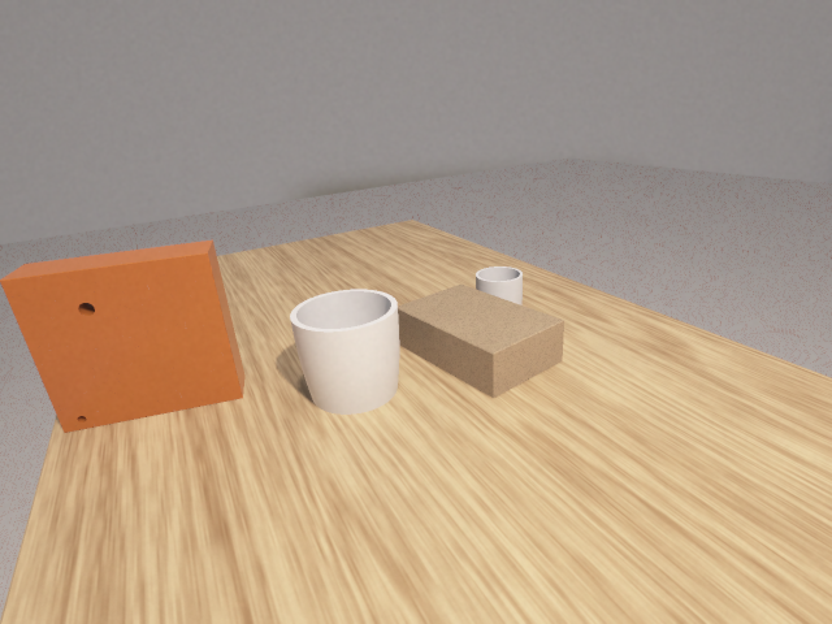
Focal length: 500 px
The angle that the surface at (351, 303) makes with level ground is 89 deg.
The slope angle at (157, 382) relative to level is 90 deg.
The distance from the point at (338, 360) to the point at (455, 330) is 10.5 cm.
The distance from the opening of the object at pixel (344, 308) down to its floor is 7.0 cm.
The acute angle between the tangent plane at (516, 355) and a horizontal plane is 90 deg.
